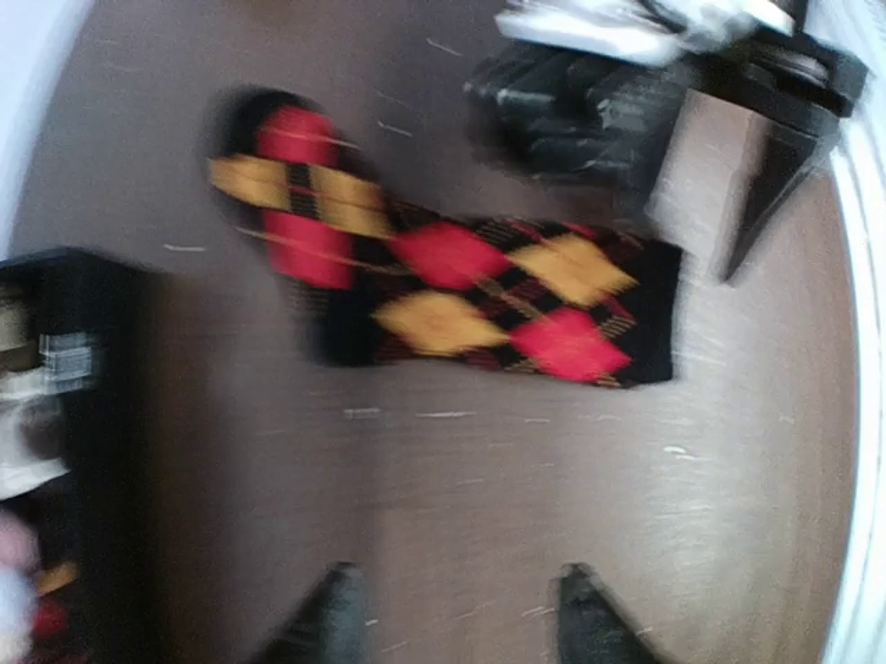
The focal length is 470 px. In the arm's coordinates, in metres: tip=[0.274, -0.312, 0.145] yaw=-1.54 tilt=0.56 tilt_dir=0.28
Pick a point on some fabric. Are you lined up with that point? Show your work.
Fabric: at (558, 300)
Spot straight below the gripper: (501, 484)
Error right in the picture ≈ 0.029 m
Error up in the picture ≈ 0.090 m
Picture right, in the arm's axes = (cos(yaw), sin(yaw)) = (cos(-1.54), sin(-1.54)) = (0.031, -1.000)
Picture up, in the arm's axes = (-sin(yaw), cos(yaw)) = (1.000, 0.031)
Move = error right × picture right + error up × picture up = 0.029 × (0.031, -1.000) + 0.090 × (1.000, 0.031) = (0.091, -0.026) m
Goal = tip + move = (0.274, -0.312) + (0.091, -0.026) = (0.365, -0.338) m
Length of the move = √(0.091² + (-0.026)²) = 0.095 m
Lined up (within 0.02 m)? 0.095 ≥ 0.02, so no
